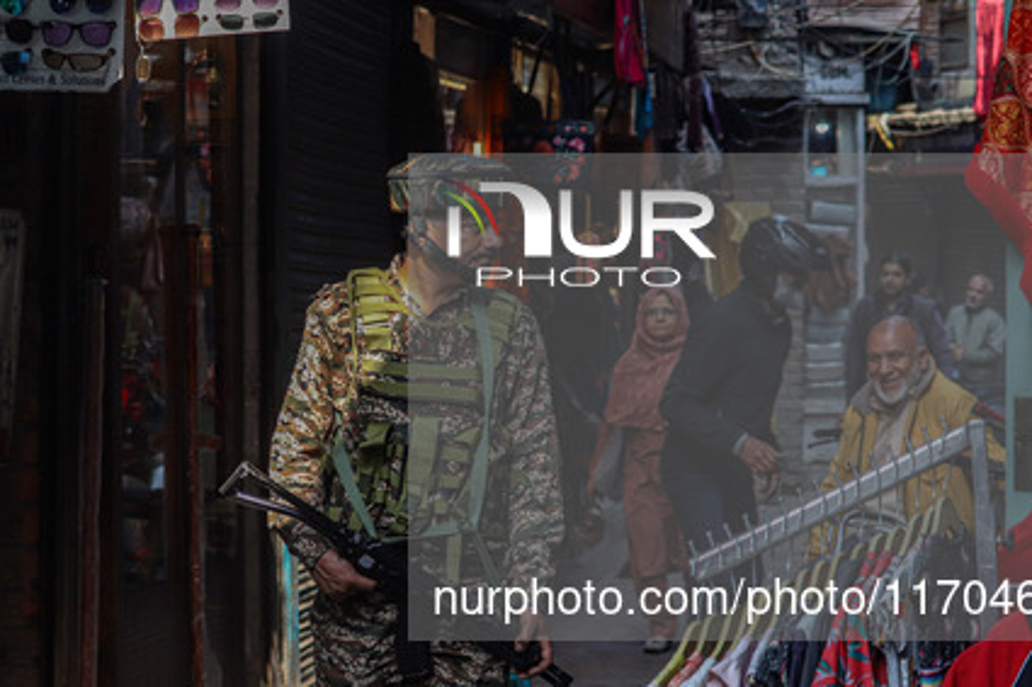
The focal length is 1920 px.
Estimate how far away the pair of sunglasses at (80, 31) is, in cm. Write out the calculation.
Edges: (40, 33), (114, 33)
Physical size ≈ 20.4 cm
Size in the image = 114 - 40 = 74 px
Distance from the camera = focal length · physical size / size in the image = 1920 · 20.4 / 74 = 529.3 cm
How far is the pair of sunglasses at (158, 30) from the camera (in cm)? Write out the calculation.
Edges: (135, 32), (201, 25)
Physical size ≈ 19.1 cm
Size in the image = √((201 - 135)² + (32 - 25)²) = 66 px
Distance from the camera = focal length · physical size / size in the image = 1920 · 19.1 / 66 = 555.6 cm
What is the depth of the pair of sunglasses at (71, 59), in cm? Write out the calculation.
Edges: (40, 54), (109, 59)
Physical size ≈ 19.3 cm
Size in the image = √((109 - 40)² + (59 - 54)²) = 69 px
Distance from the camera = focal length · physical size / size in the image = 1920 · 19.3 / 69 = 537.0 cm
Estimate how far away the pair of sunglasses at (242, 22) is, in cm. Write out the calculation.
Edges: (217, 24), (281, 20)
Physical size ≈ 18.4 cm
Size in the image = √((281 - 217)² + (24 - 20)²) = 64 px
Distance from the camera = focal length · physical size / size in the image = 1920 · 18.4 / 64 = 552.0 cm
